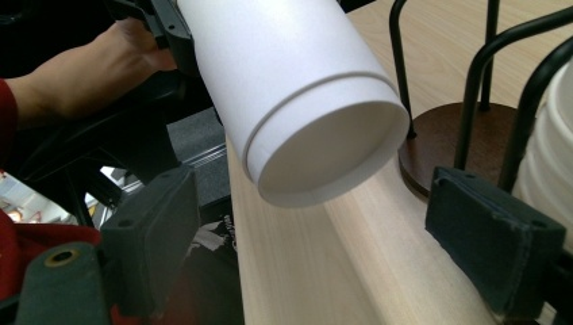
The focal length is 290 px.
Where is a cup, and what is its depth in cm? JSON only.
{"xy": [304, 100], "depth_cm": 9.1}
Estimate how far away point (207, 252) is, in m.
0.334
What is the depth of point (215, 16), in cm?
11.2
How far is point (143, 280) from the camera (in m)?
0.065
